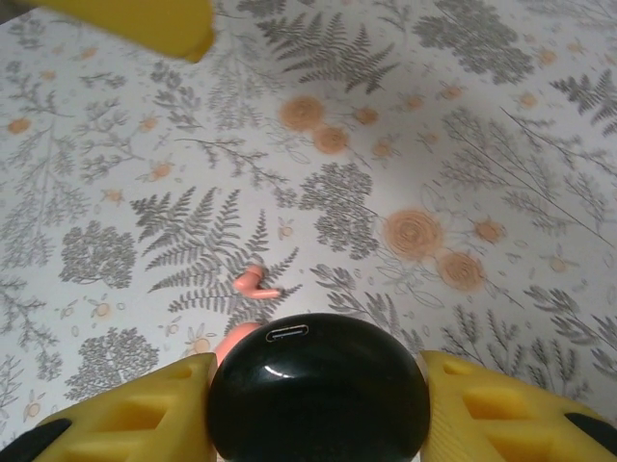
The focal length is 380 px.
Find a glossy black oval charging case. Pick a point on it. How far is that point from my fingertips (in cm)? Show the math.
Where the fingertips would meet: at (316, 373), depth ≈ 9.3 cm
Glossy black oval charging case: at (318, 387), depth ≈ 7.0 cm
Forward = object depth - fingertip depth = 7.0 - 9.3 = -2.3 cm
Right of the fingertips ≈ 0.0 cm
Down from the fingertips ≈ -0.6 cm
Total distance = sqrt(forward^2 + right^2 + down^2) = sqrt((-2.3)^2 + 0.0^2 + (-0.6)^2) = 2.4 cm
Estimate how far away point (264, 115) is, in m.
0.337
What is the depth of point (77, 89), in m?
0.375
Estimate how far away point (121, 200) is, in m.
0.309
